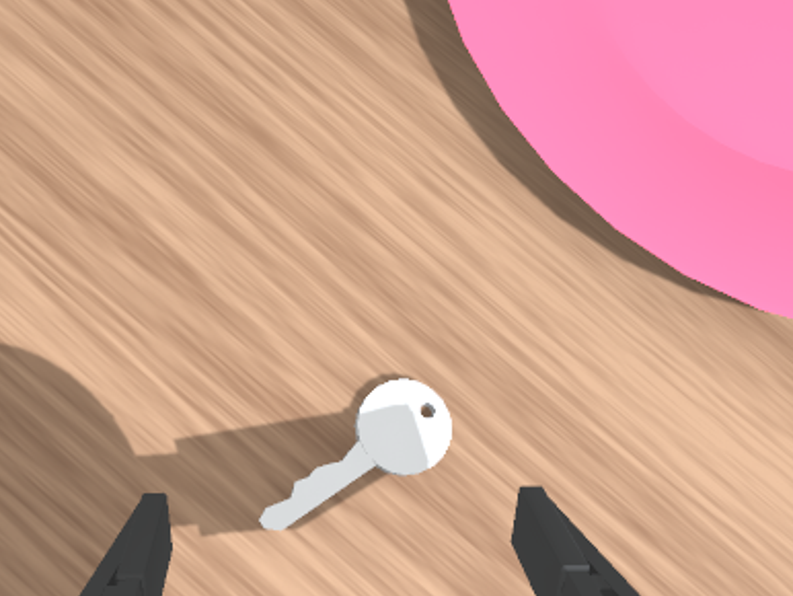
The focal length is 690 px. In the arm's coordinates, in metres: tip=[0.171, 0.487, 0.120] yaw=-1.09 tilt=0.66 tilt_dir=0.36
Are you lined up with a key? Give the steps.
Key: at (379, 444)
Where the gripper would land, going straight down: (321, 520)
Offset right in the picture ~ 0.014 m
Offset up in the picture ~ 0.018 m
Picture right, in the arm's axes = (cos(yaw), sin(yaw)) = (cos(-1.09), sin(-1.09)) = (0.462, -0.887)
Picture up, in the arm's axes = (-sin(yaw), cos(yaw)) = (0.887, 0.462)
Move = offset right * picture right + offset up * picture up = 0.014 * (0.462, -0.887) + 0.018 * (0.887, 0.462) = (0.022, -0.004) m
Goal = tip + move = (0.171, 0.487) + (0.022, -0.004) = (0.193, 0.483) m
Length of the move = sqrt(0.022**2 + (-0.004)**2) = 0.022 m
Lined up (within 0.02 m)? 0.022 >= 0.02, so no
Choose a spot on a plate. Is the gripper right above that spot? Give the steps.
Plate: at (740, 83)
Where the gripper would land, going straight down: (321, 520)
Offset right in the picture ~ 0.127 m
Offset up in the picture ~ 0.125 m
Picture right, in the arm's axes = (cos(yaw), sin(yaw)) = (cos(-1.09), sin(-1.09)) = (0.462, -0.887)
Picture up, in the arm's axes = (-sin(yaw), cos(yaw)) = (0.887, 0.462)
Move = offset right * picture right + offset up * picture up = 0.127 * (0.462, -0.887) + 0.125 * (0.887, 0.462) = (0.170, -0.055) m
Goal = tip + move = (0.171, 0.487) + (0.170, -0.055) = (0.341, 0.432) m
Length of the move = sqrt(0.170**2 + (-0.055)**2) = 0.179 m
Lined up (within 0.02 m)? 0.179 >= 0.02, so no
